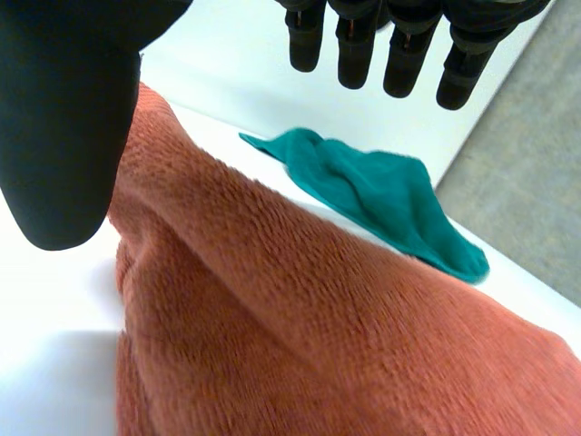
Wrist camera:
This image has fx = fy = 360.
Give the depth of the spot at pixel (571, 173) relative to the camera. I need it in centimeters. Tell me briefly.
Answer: The estimated depth of the spot at pixel (571, 173) from the camera is 62.6 cm.
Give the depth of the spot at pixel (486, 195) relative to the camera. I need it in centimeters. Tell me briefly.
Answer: The estimated depth of the spot at pixel (486, 195) from the camera is 75.3 cm.
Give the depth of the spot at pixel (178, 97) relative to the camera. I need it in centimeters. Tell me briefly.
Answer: The estimated depth of the spot at pixel (178, 97) from the camera is 56.6 cm.
